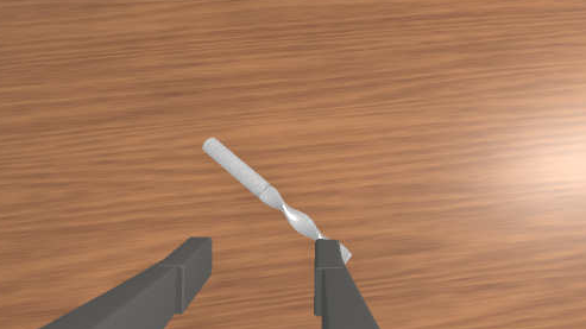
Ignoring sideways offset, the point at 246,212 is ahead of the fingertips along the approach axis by 0.9 in.
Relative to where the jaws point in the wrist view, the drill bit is 0.9 in up.
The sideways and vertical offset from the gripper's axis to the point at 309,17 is 0.7 in right and 5.2 in up.
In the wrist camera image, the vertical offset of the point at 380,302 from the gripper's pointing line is 0.9 in down.
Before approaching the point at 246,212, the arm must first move 0.5 in left and 0.5 in up.
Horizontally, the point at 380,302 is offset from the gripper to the right.
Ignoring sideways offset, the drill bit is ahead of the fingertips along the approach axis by 0.8 in.
